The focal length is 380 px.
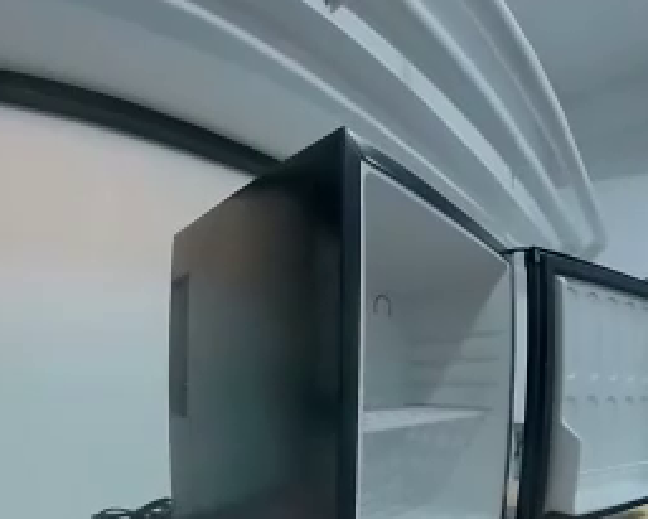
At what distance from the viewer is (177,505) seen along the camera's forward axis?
436 mm

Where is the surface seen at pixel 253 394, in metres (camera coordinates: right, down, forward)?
(-0.070, 0.129, 0.352)

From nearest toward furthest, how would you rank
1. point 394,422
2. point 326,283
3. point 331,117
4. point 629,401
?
1. point 326,283
2. point 394,422
3. point 629,401
4. point 331,117

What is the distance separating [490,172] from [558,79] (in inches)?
57.31

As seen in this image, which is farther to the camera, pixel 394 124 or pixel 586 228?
pixel 586 228

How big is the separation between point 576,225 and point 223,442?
274.3 centimetres

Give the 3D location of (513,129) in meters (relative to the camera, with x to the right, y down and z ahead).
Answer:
(0.758, -0.567, 1.559)

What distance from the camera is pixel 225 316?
415mm

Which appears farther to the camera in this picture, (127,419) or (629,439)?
(127,419)

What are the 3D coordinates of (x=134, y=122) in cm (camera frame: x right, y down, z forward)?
(-52.4, -41.9, 107.4)

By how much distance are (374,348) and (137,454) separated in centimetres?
69.7

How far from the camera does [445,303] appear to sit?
2.138 feet

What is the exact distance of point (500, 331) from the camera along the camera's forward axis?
0.575 m

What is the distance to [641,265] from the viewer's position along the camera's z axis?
2353 mm

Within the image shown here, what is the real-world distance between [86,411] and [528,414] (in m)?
0.955

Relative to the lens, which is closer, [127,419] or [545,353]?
[545,353]

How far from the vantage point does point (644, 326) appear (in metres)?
0.630

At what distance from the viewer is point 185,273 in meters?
0.515

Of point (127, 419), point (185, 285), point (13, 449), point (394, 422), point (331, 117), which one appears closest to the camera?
point (394, 422)

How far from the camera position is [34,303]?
0.787 m

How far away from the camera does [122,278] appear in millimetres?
959

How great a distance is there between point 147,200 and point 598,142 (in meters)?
3.148

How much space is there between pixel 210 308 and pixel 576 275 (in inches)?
22.46
